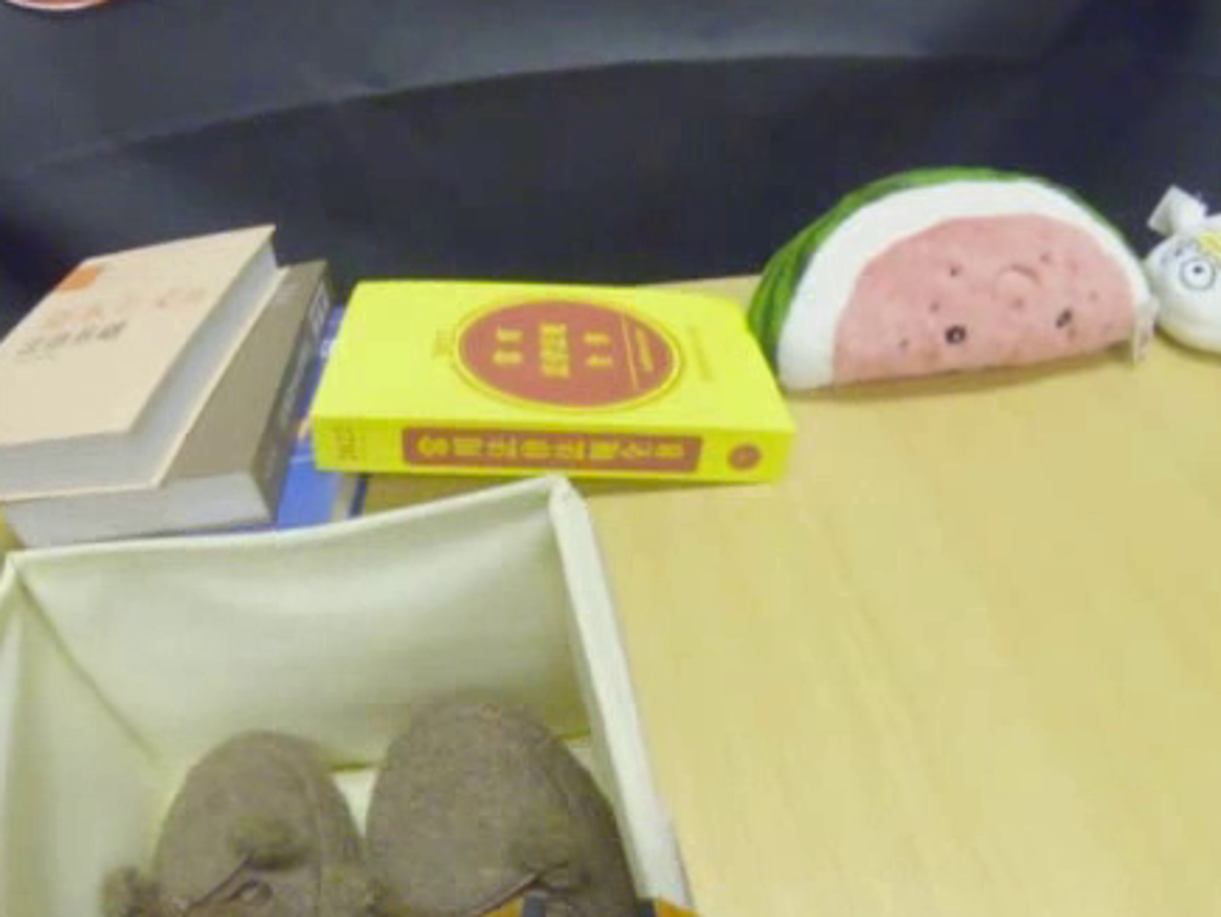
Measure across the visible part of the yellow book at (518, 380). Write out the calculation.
Physical size ≈ 26.4 cm
Edges: (326, 374), (778, 389)
Size in the image = sqrt((778 - 326)^2 + (389 - 374)^2) = 452 px
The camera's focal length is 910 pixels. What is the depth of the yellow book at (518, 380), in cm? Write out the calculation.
Distance = focal length * physical size / size in the image = 910 * 26.4 / 452 = 53.2 cm
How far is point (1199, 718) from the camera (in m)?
0.36
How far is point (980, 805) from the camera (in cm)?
33.9
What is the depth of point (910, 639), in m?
0.42
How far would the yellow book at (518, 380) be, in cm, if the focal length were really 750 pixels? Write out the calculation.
Distance = focal length * physical size / size in the image = 750 * 26.4 / 452 = 43.8 cm
